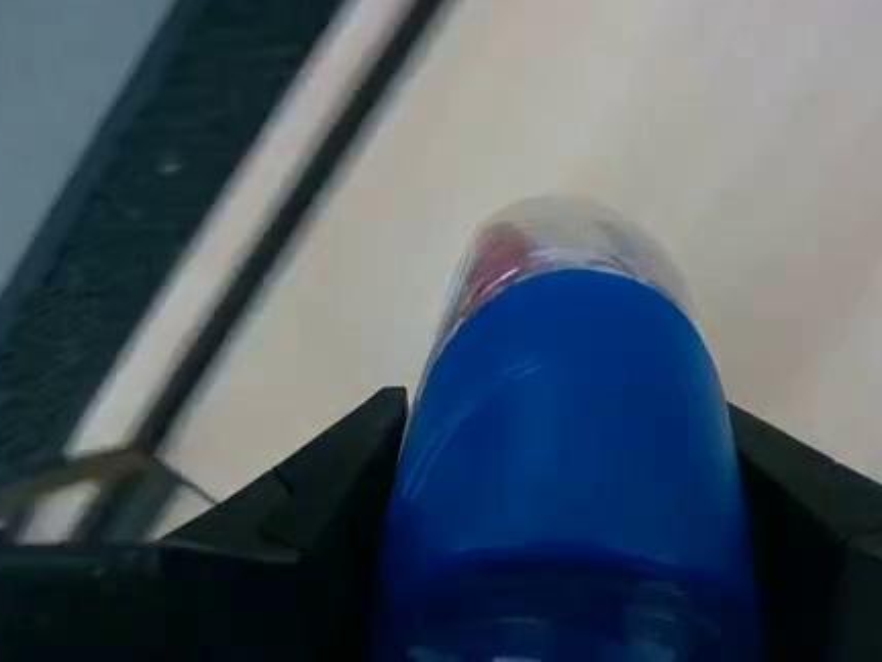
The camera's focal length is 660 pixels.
Q: Is the blue lid located at (562,460) within a radius of 30 mm around the gripper fingertips?
A: No.
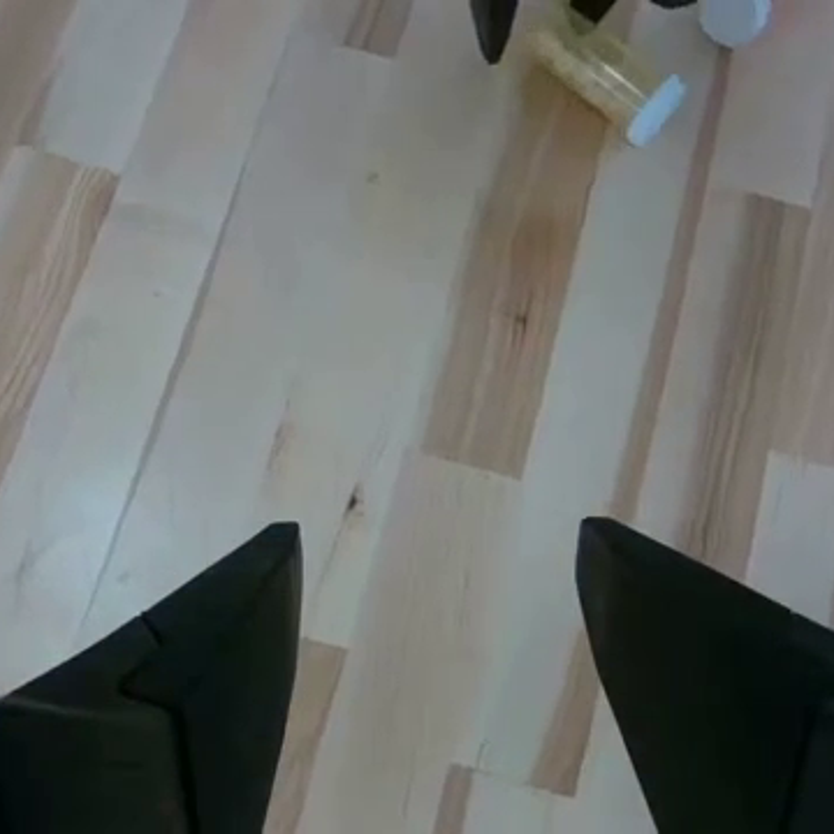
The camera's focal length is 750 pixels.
Q: Is the yellow bottle located at (601,75) within a radius of 100 mm around the gripper fingertips?
A: No.
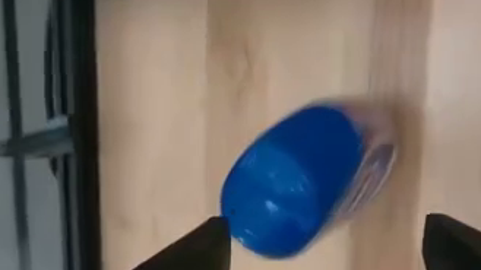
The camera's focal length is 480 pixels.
Q: Is the glossy blue lid located at (293,180) within a radius of 20 mm around the gripper fingertips?
A: No.
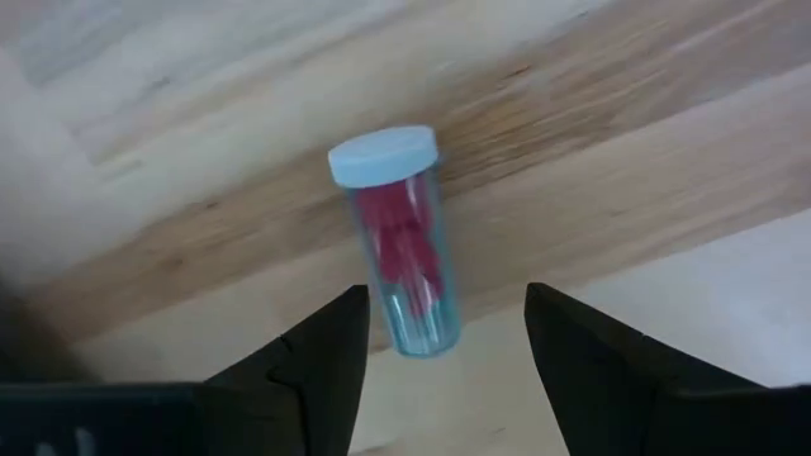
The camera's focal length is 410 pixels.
Q: Is the red-filled vial located at (403,241) within a radius of 41 mm around the gripper fingertips?
A: Yes.
